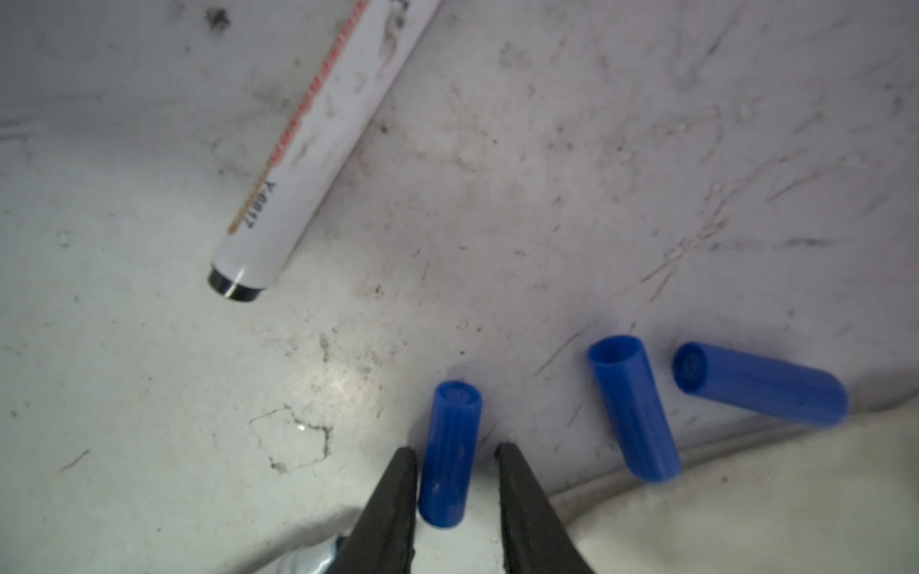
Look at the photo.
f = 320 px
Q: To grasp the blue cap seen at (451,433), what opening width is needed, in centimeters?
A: Looks like 1.3 cm.
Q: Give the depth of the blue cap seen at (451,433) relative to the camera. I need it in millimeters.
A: 85 mm, roughly.
